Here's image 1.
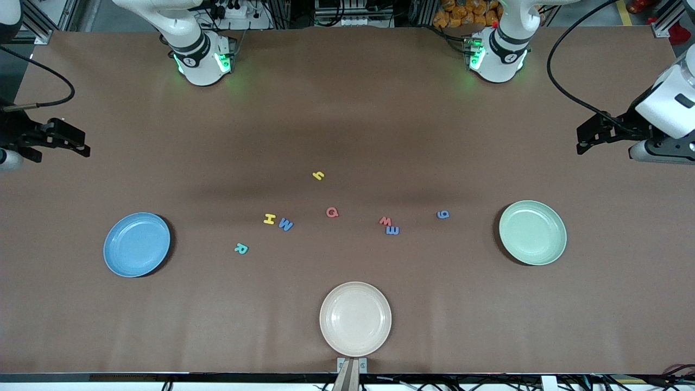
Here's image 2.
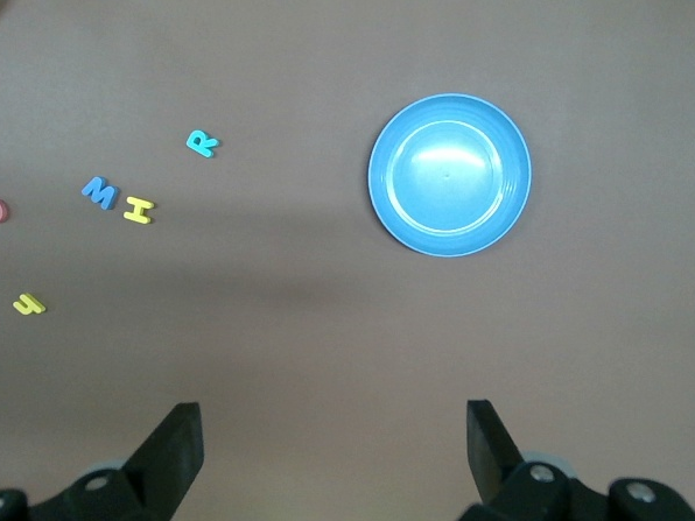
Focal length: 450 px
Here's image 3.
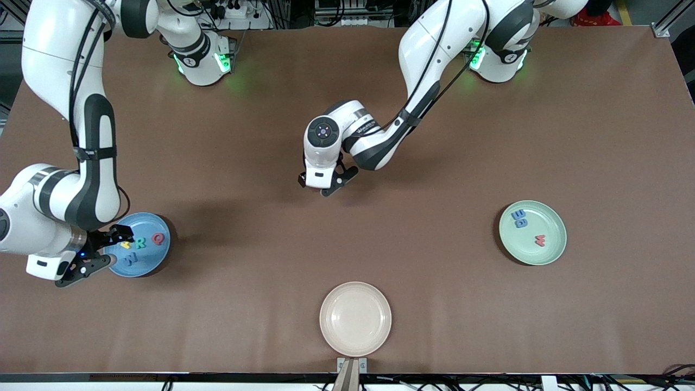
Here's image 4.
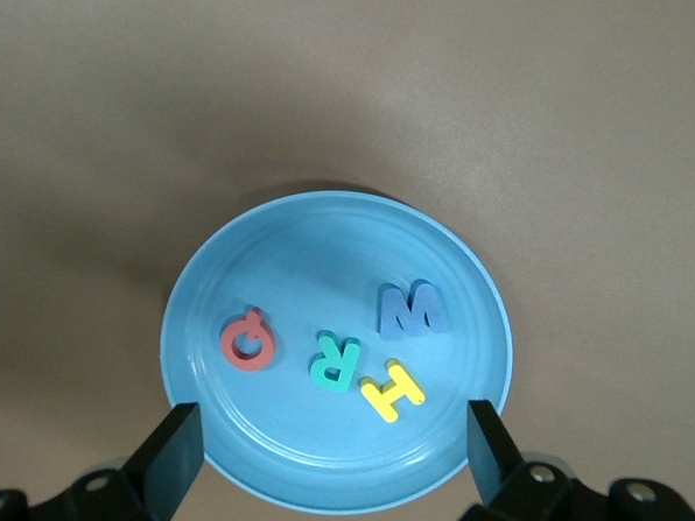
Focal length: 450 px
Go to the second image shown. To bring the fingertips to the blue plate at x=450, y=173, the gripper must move 0.12 meters right, 0.10 meters up and 0.41 meters forward.
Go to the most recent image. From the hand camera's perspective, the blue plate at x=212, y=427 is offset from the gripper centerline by 0.06 meters down.
